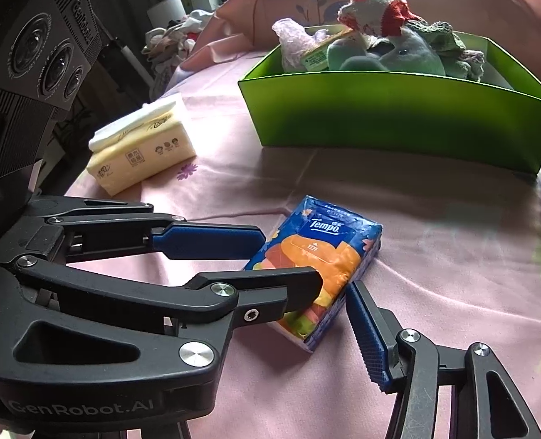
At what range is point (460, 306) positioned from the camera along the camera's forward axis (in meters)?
0.102

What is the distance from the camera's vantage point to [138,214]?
0.384ft

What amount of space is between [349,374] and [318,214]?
3.34 inches

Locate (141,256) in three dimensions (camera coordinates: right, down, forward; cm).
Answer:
(-10.5, 3.0, 18.9)

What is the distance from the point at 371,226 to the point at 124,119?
0.911 feet

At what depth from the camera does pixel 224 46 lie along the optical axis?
474mm

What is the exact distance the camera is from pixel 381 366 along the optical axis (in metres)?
0.065

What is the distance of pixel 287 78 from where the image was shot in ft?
0.560

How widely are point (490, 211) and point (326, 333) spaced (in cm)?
13.8

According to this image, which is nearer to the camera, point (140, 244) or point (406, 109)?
point (140, 244)

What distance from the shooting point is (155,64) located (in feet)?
1.963

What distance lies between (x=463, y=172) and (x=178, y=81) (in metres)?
0.565

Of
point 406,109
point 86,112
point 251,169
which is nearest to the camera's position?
point 406,109

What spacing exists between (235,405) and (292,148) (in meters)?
0.203

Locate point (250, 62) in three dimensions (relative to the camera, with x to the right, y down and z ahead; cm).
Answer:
(-4.2, -30.5, 43.1)

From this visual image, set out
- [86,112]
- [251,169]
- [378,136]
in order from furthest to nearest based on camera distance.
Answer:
[86,112], [251,169], [378,136]

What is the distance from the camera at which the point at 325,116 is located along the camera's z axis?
0.187 m

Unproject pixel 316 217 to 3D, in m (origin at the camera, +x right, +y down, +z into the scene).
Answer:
(0.024, -0.001, 0.136)

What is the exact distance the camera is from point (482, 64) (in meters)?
0.135

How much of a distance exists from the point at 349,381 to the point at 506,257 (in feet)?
0.394

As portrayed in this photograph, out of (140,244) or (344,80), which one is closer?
(140,244)

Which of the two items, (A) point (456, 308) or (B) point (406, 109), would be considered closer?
(A) point (456, 308)

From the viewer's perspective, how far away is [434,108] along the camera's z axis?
0.142 m
